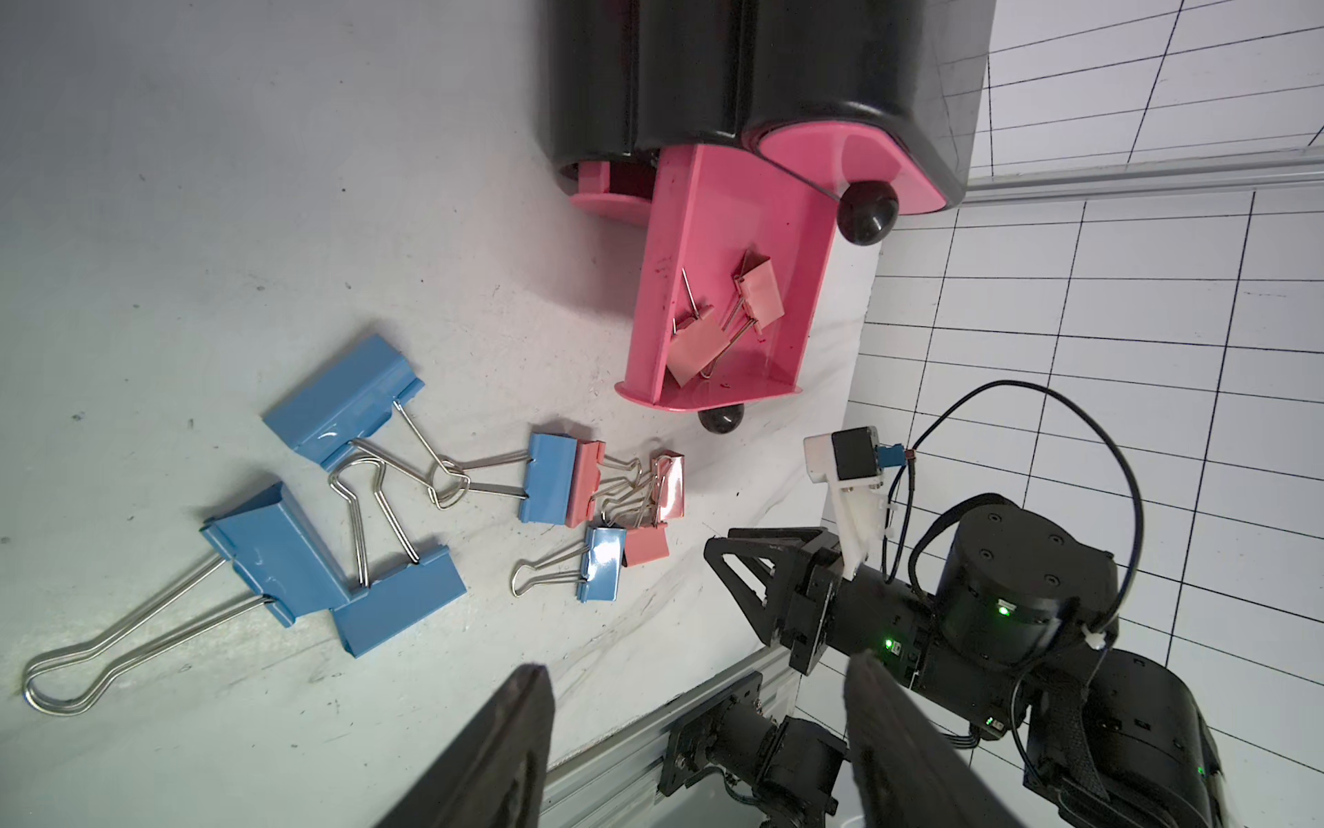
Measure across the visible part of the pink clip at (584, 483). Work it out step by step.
Actual size ~ 5.3 cm
Edges: (578, 525), (592, 441)
Size in pixels = sqrt((592 - 578)**2 + (525 - 441)**2) = 85 px
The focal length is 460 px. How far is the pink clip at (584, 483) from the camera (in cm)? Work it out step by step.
Distance from the camera = focal length * actual size / size in pixels = 460 * 5.3 / 85 = 28.7 cm
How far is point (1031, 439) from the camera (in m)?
0.687
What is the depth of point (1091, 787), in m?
0.214
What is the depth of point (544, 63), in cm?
24.7
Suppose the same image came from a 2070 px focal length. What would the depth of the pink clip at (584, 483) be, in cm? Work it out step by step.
Distance from the camera = focal length * actual size / size in pixels = 2070 * 5.3 / 85 = 129.1 cm
